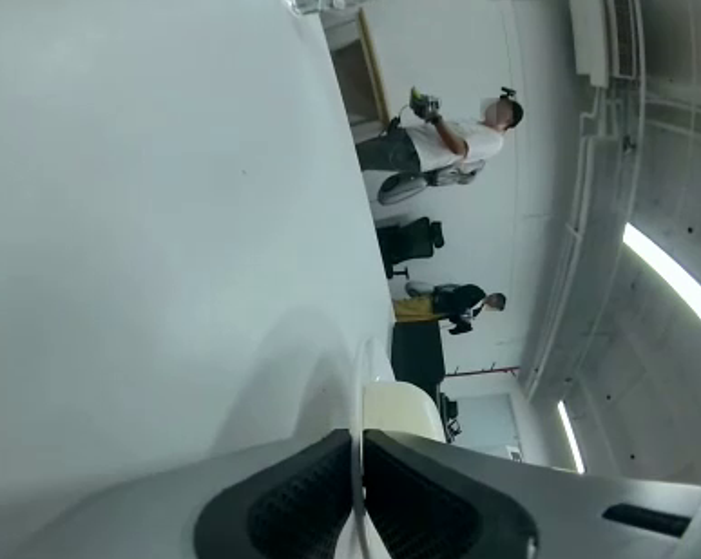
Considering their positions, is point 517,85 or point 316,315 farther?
point 517,85

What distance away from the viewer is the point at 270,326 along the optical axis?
116mm

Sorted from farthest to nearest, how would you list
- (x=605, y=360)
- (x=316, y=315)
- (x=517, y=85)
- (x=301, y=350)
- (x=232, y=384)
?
1. (x=605, y=360)
2. (x=517, y=85)
3. (x=316, y=315)
4. (x=301, y=350)
5. (x=232, y=384)

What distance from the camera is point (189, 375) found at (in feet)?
0.228

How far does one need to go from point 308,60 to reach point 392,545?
0.332 meters

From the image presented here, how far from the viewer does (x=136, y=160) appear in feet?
0.201

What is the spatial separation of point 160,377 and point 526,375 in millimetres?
6064

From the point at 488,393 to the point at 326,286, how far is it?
5936mm

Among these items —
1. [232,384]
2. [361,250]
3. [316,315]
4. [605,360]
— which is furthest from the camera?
[605,360]

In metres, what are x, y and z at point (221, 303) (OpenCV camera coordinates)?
(-0.044, 0.008, 0.089)

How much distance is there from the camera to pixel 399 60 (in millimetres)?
2354

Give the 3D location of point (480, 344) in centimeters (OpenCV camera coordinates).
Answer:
(220.5, 108.4, 426.7)

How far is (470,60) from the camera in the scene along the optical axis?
2.238 meters

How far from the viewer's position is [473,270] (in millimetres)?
3533

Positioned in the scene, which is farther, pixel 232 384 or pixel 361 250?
pixel 361 250

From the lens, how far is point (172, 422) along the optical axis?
60mm

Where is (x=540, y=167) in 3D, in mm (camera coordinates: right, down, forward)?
(2181, -1336, 2692)

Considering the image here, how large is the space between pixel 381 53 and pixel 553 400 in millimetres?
6168

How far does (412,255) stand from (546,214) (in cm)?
183.1

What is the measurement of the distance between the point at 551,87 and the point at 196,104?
3.625m

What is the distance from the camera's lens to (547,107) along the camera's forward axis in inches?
91.44

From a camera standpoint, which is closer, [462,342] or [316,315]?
[316,315]

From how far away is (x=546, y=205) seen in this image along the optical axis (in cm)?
292.1
